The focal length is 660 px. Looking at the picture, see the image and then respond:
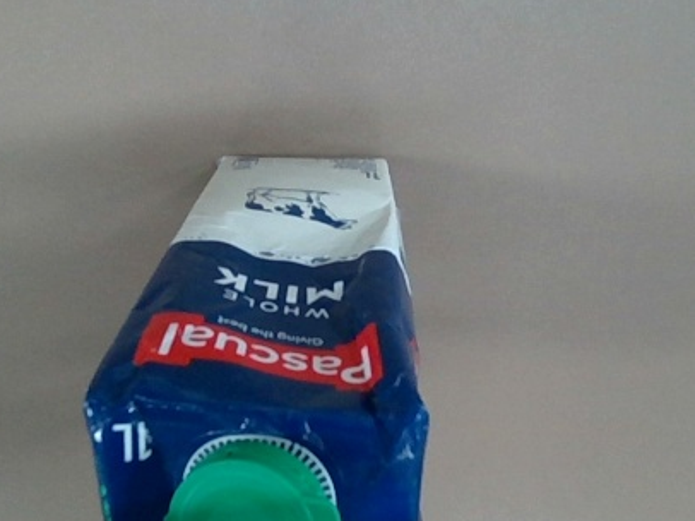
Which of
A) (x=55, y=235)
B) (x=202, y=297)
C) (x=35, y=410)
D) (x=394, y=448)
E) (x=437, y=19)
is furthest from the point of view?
(x=35, y=410)

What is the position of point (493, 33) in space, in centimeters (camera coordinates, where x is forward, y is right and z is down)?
(28.8, 6.1, -9.5)

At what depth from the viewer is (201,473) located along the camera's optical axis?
0.122 metres

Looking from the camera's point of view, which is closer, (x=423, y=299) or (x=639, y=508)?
(x=423, y=299)

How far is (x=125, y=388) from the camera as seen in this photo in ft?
0.439

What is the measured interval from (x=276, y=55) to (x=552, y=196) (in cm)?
13.9

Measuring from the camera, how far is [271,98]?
0.293 meters

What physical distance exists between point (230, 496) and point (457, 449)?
0.259 meters

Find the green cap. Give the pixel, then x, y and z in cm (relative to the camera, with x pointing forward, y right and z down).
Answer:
(252, 520), at (12.1, -1.8, 4.9)

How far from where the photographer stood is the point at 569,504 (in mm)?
375

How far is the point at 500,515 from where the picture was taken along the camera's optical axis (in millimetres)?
376

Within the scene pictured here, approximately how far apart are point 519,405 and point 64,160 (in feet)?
0.840

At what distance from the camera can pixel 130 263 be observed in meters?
0.316

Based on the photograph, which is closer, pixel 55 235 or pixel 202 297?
pixel 202 297

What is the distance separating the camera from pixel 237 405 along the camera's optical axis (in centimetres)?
13.1

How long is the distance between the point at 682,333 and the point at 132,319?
0.946 feet

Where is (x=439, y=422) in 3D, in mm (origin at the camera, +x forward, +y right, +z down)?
(352, 49, 88)

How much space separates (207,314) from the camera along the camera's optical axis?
16.0 centimetres
